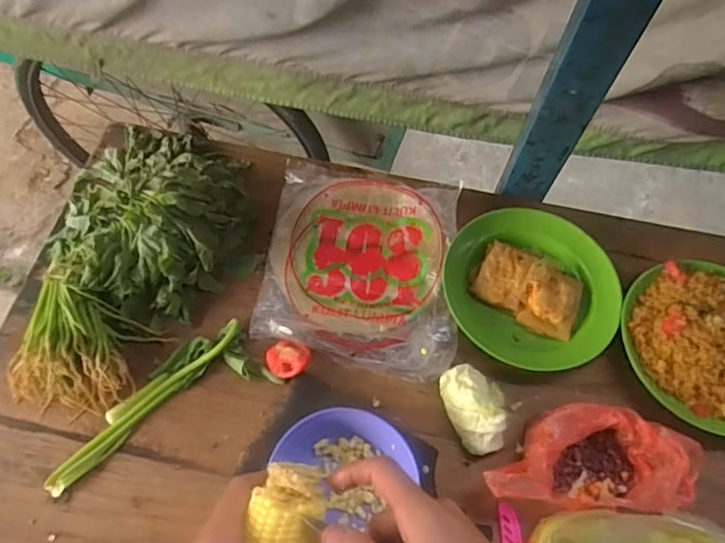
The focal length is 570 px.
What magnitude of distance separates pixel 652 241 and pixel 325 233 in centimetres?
46.8

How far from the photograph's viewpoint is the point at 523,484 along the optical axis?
22.54 inches

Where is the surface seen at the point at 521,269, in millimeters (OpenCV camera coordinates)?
(206, -2, 734)

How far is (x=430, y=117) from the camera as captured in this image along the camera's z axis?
110.8cm

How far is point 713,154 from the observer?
1.07 m

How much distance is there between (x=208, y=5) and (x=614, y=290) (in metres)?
0.84

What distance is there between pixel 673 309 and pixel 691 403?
11.3 centimetres

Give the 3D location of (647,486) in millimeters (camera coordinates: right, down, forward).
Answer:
(292, 220, 580)

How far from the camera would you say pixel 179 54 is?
43.52 inches

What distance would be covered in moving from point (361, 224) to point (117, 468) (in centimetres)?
40.9

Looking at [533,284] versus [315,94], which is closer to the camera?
[533,284]

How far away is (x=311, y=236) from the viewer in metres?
0.75

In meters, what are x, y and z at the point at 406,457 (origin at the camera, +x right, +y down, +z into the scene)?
(0.045, 0.190, 0.581)

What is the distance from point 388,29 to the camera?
100.3 cm

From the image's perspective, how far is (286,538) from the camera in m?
0.34

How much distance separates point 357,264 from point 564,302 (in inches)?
10.43

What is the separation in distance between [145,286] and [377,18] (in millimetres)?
625

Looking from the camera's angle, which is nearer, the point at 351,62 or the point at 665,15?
the point at 665,15

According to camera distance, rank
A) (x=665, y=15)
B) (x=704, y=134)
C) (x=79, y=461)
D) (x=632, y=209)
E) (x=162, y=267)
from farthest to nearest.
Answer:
(x=632, y=209)
(x=704, y=134)
(x=665, y=15)
(x=162, y=267)
(x=79, y=461)

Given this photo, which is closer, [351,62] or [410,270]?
[410,270]

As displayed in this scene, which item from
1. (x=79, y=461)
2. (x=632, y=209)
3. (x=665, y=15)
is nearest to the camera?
(x=79, y=461)

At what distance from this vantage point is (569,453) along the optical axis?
0.62 metres

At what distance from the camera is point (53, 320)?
2.048ft
